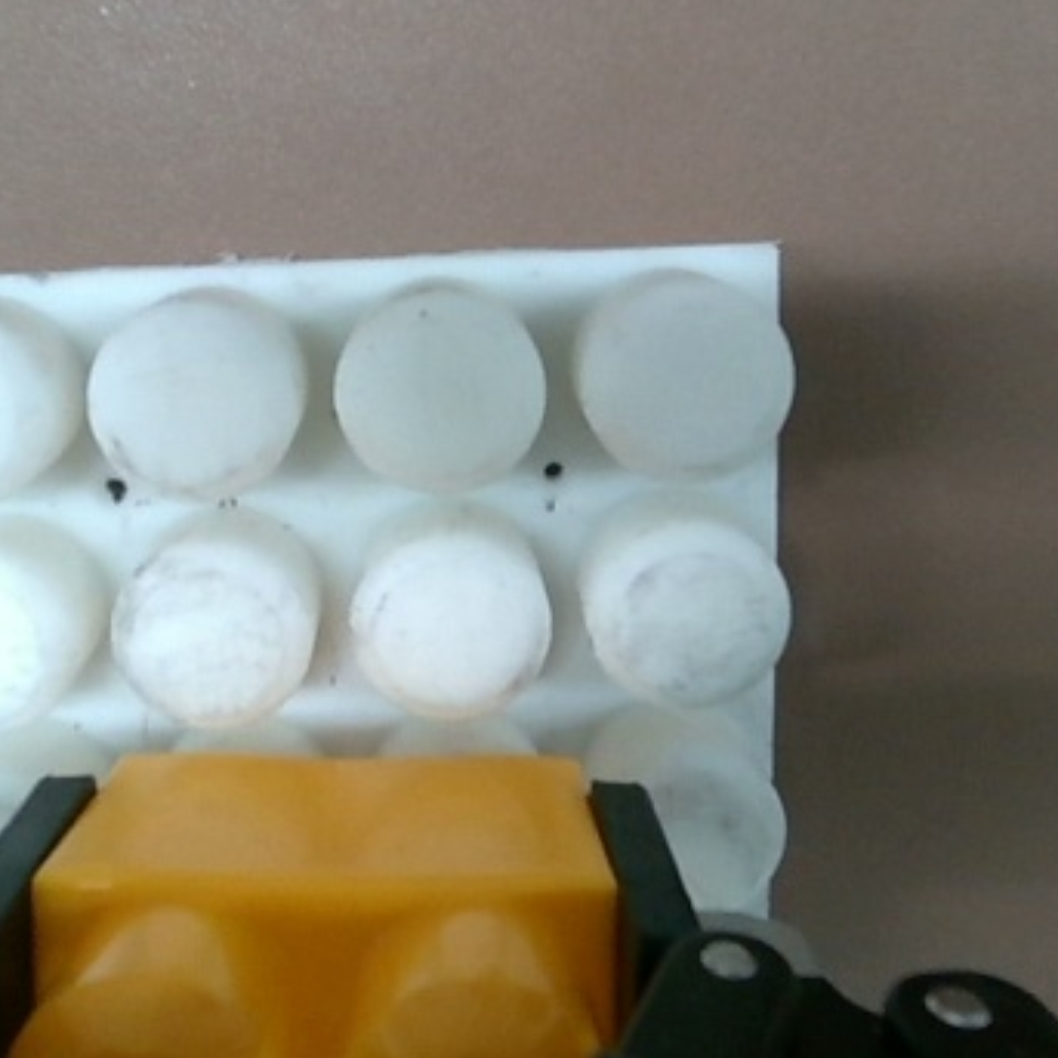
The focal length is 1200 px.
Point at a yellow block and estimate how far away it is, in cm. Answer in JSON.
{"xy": [279, 933], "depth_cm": 12.0}
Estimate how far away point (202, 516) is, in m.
0.169
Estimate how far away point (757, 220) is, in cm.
17.1
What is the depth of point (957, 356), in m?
0.174
